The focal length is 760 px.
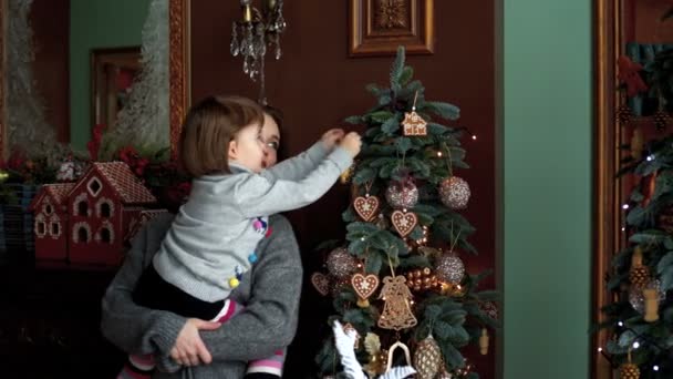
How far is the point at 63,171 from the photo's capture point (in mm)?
3102

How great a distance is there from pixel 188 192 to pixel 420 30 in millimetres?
1035

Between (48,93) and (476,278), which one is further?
(48,93)

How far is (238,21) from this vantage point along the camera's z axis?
119 inches

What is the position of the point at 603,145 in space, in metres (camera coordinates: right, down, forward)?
(0.98, -0.16, 2.79)

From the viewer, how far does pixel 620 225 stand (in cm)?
279

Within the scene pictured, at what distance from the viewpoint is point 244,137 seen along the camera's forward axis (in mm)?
2141

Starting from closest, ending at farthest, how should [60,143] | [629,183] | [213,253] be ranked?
[213,253]
[629,183]
[60,143]

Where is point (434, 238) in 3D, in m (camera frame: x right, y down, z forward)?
(0.31, 0.16, 2.41)

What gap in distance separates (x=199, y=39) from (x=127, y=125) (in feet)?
1.56

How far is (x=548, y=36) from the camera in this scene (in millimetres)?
2836

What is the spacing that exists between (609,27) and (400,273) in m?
1.26

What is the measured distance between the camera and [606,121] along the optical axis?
9.14 feet

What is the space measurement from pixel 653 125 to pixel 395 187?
130 cm

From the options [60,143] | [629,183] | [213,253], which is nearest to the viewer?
[213,253]

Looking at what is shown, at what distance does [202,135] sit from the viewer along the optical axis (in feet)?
6.89

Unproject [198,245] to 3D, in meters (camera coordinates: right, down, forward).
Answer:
(-0.37, 0.15, 2.04)

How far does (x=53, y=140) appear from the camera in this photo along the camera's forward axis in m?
3.41

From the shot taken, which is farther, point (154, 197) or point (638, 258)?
point (154, 197)

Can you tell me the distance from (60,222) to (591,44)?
209 centimetres

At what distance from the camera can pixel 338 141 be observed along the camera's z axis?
2373 millimetres

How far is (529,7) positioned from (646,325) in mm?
1288

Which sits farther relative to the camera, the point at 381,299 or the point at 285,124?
the point at 285,124
